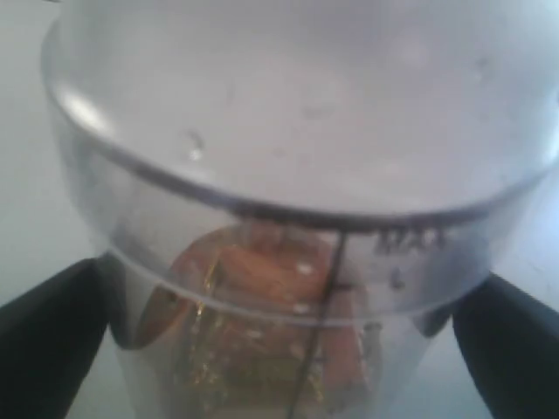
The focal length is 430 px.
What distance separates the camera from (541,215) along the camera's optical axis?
28.8cm

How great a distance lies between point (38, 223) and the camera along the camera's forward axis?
235 mm

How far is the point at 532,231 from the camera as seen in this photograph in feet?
0.898

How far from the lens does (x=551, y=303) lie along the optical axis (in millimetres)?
229

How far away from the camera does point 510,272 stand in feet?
0.799

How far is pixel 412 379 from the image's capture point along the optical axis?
19.3 centimetres

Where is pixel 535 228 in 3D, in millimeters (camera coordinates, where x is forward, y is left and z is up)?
(276, -164, -24)

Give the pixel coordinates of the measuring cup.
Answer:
(288,288)

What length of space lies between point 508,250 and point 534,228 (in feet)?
0.108

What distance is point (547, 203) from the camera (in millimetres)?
299

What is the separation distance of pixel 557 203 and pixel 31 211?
0.334 m

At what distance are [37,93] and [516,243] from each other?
358mm

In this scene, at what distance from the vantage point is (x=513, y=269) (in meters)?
0.246

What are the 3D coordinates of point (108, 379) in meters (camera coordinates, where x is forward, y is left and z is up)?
(0.174, 0.068, -0.076)

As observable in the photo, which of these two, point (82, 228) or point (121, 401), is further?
point (82, 228)

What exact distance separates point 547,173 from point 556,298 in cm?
13.7
